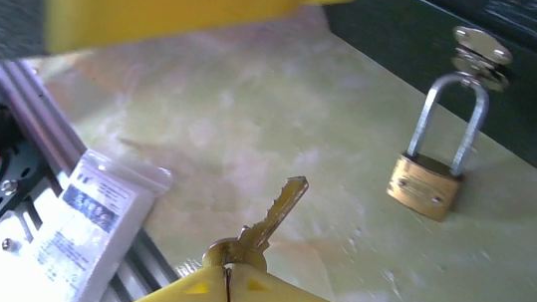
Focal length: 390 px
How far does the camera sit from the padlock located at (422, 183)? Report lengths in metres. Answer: About 0.191 metres.
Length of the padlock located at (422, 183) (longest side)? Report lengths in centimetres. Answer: It's about 7.2 centimetres long.
